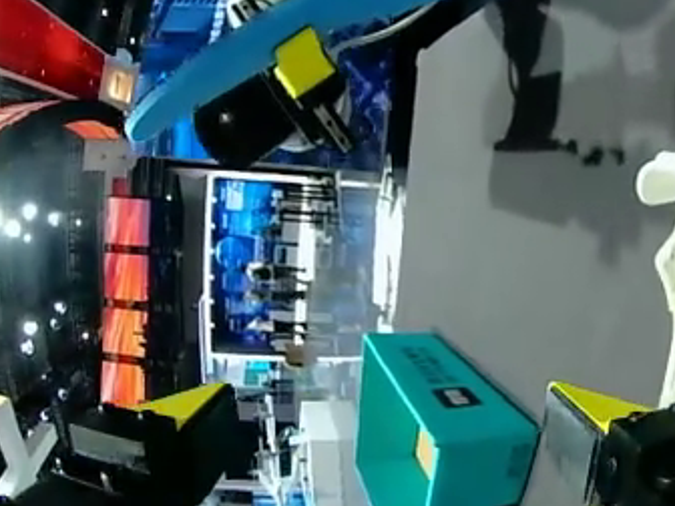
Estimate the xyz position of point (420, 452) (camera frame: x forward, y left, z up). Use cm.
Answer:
(80.4, -15.9, -41.8)

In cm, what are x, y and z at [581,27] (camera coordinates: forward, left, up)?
(38.7, -27.6, 26.8)

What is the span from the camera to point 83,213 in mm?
5747

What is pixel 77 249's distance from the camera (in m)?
5.716

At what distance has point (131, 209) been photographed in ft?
19.532

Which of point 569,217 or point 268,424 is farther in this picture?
point 268,424

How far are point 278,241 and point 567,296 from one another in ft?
18.890

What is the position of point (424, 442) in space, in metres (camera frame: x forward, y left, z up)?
(0.792, -0.165, -0.388)

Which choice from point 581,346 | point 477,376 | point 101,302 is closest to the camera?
point 581,346

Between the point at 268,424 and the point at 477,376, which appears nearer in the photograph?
the point at 477,376

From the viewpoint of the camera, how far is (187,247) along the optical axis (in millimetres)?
6148

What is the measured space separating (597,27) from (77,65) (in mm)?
6115

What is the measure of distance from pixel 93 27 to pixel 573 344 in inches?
271.58

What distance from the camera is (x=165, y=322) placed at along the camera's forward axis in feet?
20.091

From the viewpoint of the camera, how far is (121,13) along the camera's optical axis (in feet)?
17.396

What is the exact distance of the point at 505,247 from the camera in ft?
1.843

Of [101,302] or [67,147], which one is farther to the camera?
[101,302]

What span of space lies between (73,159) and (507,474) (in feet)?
22.432

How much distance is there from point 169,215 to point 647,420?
657.5cm

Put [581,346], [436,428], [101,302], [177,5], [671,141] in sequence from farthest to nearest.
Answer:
[101,302] → [177,5] → [436,428] → [581,346] → [671,141]

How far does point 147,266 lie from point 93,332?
56.34 inches

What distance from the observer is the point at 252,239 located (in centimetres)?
605.5

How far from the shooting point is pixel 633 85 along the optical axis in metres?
0.318
